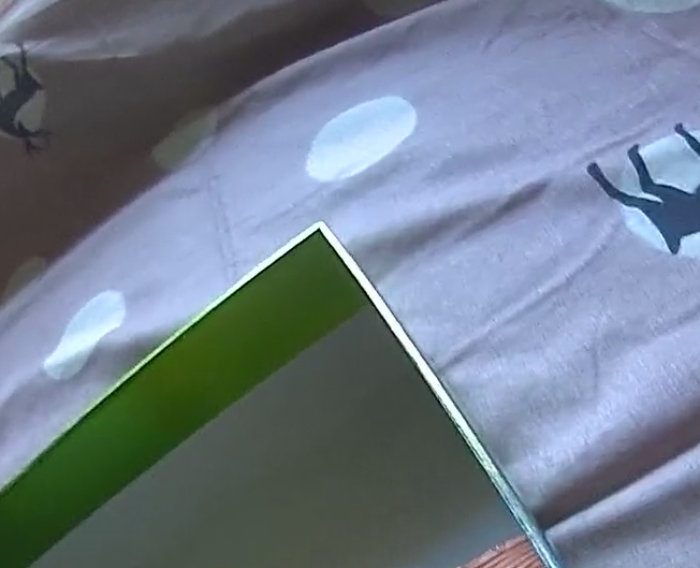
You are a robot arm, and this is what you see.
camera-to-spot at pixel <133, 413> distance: 21 centimeters
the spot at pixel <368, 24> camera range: 46 centimeters
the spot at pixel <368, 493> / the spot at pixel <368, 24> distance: 36 centimeters
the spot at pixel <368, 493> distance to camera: 21 centimeters
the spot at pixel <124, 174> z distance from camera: 53 centimeters
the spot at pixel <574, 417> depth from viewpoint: 20 centimeters
